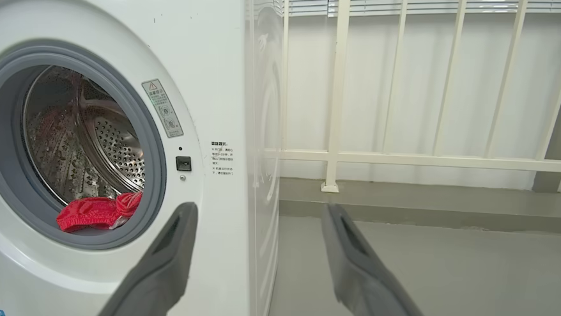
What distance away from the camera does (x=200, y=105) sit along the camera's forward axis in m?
0.376

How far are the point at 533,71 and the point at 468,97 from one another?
0.217m

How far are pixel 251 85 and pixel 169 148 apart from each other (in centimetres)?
14.2

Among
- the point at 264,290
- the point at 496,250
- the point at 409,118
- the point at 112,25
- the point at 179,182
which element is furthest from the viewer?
the point at 409,118

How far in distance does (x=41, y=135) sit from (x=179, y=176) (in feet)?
1.281

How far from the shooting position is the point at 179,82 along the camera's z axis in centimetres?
36.9

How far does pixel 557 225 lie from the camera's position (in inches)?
44.28

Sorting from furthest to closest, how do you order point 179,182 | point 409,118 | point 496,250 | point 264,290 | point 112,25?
point 409,118 → point 496,250 → point 264,290 → point 179,182 → point 112,25

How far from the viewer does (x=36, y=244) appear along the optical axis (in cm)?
49.5

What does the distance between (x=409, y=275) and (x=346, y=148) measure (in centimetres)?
52.0

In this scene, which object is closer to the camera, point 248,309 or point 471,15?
point 248,309

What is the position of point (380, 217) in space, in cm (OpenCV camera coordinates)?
(35.7, 21.3, 116.1)

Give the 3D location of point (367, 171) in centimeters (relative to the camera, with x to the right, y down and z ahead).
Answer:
(35.6, 5.8, 133.8)

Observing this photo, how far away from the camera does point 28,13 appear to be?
0.371 m

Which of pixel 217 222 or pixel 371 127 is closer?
pixel 217 222

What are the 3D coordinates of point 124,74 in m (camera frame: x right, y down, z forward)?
(-0.202, -0.109, 0.390)

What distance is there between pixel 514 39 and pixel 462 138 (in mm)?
357

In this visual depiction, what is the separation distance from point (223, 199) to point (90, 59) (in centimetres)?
25.5

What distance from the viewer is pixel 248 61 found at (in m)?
0.368

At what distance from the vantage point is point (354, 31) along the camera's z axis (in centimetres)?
112.7

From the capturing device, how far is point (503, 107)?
117.2 centimetres

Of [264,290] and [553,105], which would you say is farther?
[553,105]

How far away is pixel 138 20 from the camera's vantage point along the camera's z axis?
351 mm
